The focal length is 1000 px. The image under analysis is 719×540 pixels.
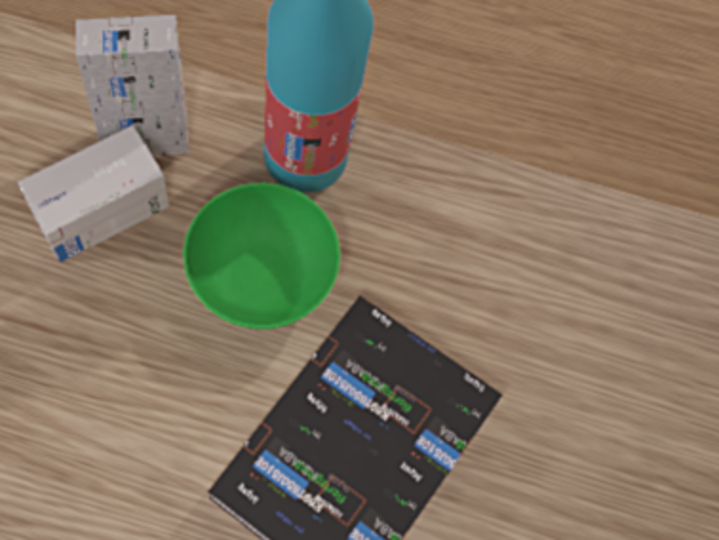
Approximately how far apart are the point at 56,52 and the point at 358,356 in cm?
47.6

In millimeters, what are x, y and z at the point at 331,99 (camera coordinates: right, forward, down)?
(-24, 872, -147)

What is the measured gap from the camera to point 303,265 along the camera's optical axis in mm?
996

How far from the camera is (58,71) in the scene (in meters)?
1.059

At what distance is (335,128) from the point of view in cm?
92.4

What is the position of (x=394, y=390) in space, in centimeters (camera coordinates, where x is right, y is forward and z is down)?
(3.1, 92.9, 11.0)

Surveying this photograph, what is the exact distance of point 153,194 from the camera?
3.180ft

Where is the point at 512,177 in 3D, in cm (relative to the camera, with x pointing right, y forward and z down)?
(15.6, 106.4, -9.5)

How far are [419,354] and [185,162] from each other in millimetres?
316

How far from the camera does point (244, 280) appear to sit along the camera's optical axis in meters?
0.988

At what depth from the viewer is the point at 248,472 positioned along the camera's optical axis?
2.909ft

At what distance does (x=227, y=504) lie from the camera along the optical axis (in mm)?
874

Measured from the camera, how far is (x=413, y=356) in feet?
3.095

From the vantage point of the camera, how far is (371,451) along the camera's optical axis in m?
0.906
